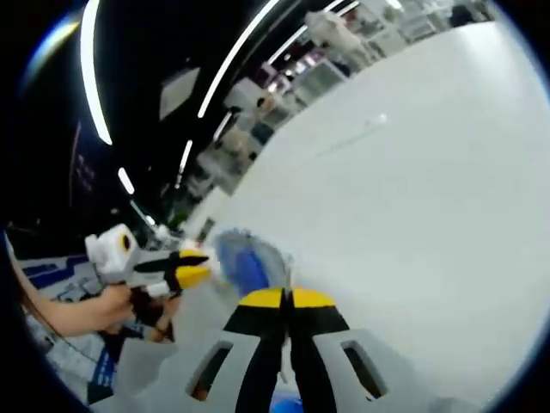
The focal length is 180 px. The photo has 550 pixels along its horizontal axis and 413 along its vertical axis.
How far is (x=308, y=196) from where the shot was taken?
0.31 m

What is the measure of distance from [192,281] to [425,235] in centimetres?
27.2

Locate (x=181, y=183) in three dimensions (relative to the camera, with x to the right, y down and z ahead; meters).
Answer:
(-3.269, -0.733, 5.135)

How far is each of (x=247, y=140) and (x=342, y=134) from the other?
486.4 cm

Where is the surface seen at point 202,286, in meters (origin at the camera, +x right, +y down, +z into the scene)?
(-0.231, 0.225, 0.441)

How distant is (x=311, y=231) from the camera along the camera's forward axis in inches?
9.65

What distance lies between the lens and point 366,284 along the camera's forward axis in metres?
0.14

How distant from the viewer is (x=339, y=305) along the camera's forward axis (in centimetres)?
14.3

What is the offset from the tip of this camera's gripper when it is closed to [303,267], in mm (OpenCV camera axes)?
(12, 18, 86)

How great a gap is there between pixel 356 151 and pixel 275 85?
3.37 m

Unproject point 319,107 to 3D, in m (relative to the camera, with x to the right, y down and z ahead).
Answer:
(0.147, -0.418, 0.686)

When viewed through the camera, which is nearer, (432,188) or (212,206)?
(432,188)

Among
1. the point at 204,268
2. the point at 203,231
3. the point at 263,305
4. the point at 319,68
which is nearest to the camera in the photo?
the point at 263,305

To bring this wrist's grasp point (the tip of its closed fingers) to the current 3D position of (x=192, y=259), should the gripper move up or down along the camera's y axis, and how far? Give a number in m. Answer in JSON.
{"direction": "down", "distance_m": 0.025}

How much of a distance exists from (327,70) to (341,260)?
191.1 centimetres

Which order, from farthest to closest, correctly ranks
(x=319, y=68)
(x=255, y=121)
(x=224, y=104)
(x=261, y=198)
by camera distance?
(x=224, y=104) → (x=255, y=121) → (x=319, y=68) → (x=261, y=198)

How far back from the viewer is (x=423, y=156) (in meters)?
0.16

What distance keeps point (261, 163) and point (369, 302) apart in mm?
747

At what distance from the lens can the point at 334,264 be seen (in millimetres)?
180

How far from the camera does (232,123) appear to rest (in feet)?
15.19

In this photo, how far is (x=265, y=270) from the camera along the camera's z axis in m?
0.14

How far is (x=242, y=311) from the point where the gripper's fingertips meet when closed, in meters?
0.06

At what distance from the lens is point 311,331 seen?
0.06 meters

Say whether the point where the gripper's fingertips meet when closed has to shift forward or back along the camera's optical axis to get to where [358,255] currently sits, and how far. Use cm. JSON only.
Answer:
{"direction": "forward", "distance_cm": 3.6}

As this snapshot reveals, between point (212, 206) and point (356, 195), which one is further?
point (212, 206)

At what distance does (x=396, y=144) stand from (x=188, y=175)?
5918mm

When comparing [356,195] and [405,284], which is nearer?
[405,284]
